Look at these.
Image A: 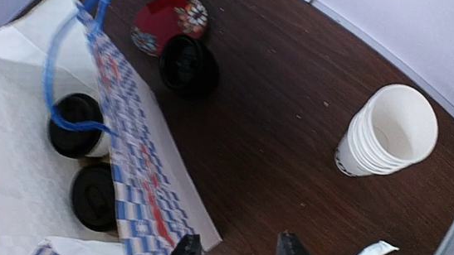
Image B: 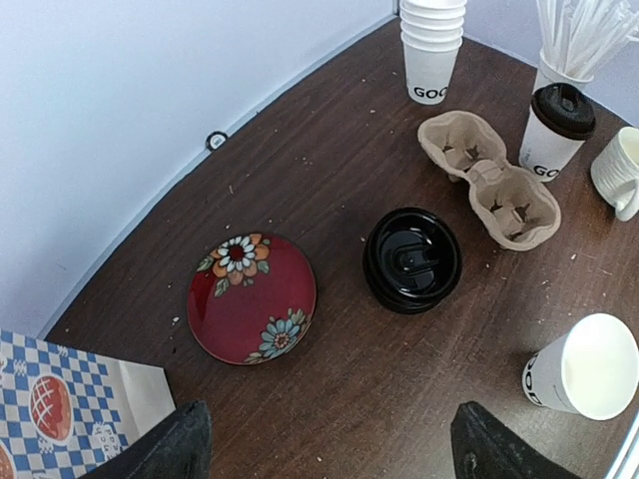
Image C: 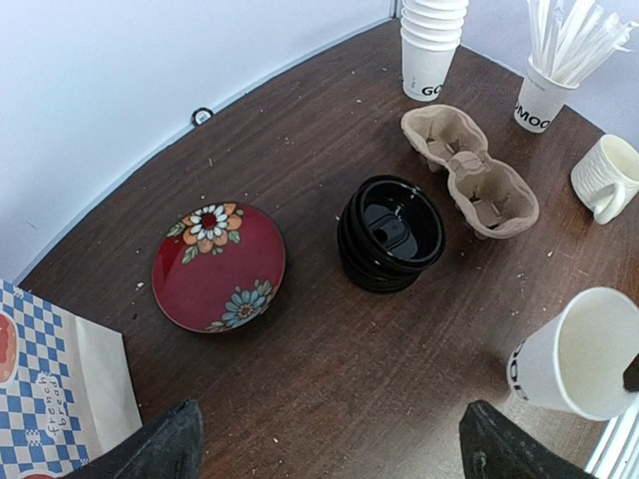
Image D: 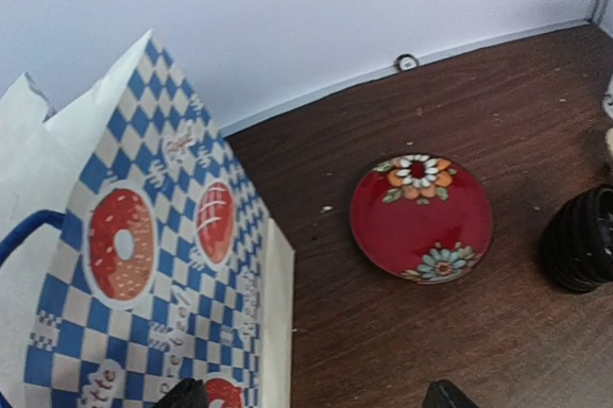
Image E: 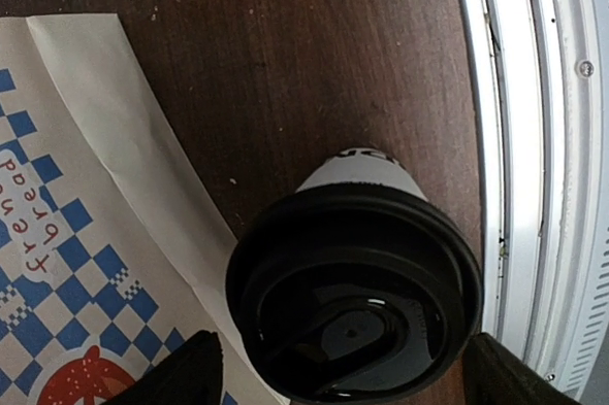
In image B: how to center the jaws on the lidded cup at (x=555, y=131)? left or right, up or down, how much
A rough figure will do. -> right by 254 millimetres, then up by 83 millimetres
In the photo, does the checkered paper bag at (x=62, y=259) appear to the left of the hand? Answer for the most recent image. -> yes
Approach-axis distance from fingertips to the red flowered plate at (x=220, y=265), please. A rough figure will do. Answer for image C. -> around 257 millimetres
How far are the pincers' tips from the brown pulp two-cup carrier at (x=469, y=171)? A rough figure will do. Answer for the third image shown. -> around 359 millimetres
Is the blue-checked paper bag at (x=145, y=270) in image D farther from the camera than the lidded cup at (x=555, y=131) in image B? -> no
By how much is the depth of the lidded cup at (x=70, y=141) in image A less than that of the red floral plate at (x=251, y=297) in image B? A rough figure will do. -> 60 millimetres
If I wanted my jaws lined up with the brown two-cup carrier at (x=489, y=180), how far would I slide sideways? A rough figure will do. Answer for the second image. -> right by 186 millimetres
